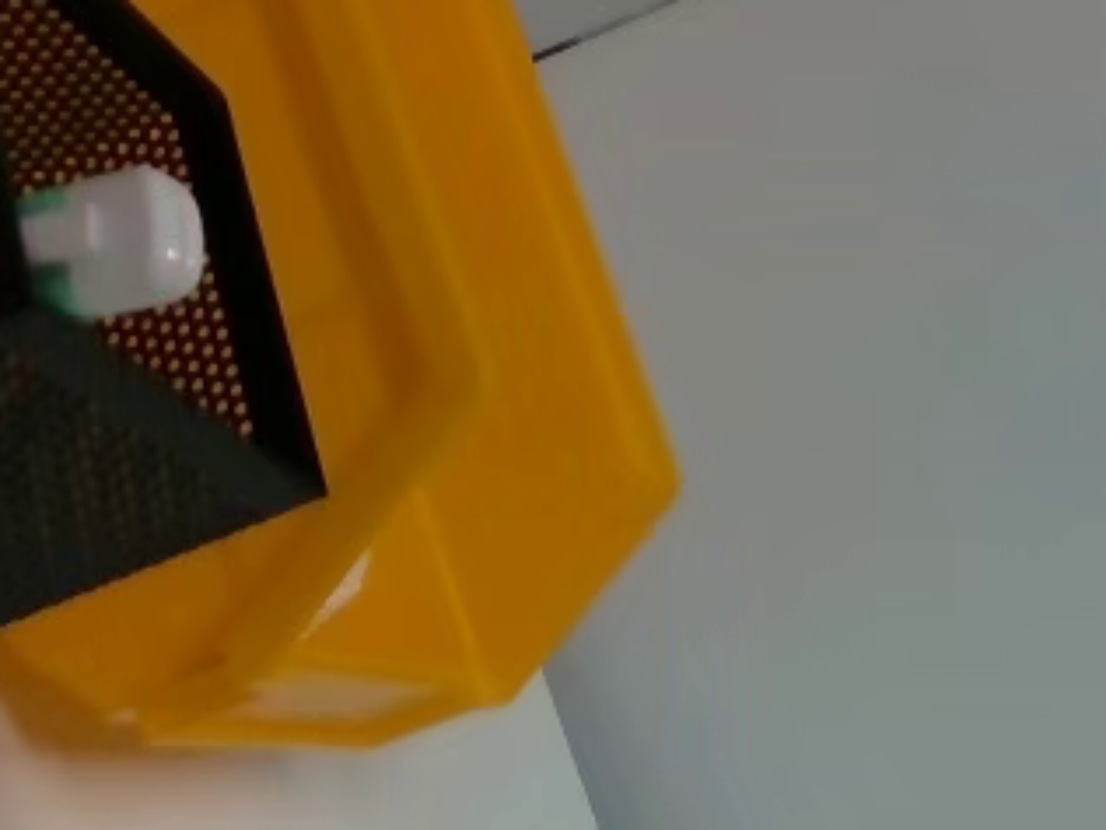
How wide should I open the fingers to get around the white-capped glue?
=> Approximately 20mm.
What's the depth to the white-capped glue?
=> Approximately 247mm.
